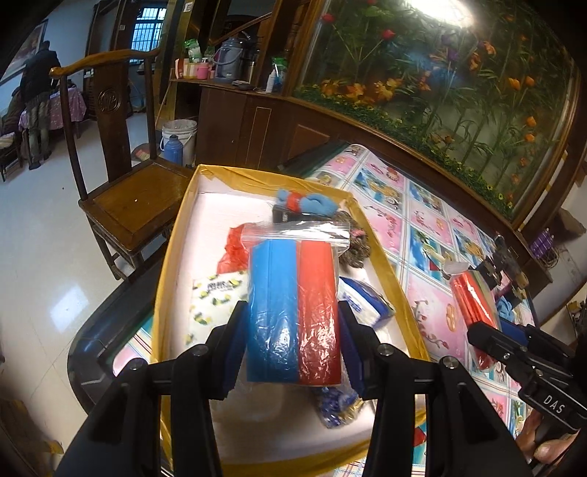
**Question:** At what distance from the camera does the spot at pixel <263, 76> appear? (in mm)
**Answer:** 1214 mm

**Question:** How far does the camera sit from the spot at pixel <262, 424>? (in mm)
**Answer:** 130 mm

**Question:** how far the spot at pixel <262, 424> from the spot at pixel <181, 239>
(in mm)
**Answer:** 183 mm

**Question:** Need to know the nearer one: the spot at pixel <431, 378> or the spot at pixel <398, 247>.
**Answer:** the spot at pixel <431, 378>

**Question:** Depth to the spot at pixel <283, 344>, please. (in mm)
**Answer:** 99 mm

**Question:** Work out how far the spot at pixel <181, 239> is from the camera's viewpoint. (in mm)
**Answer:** 206 mm

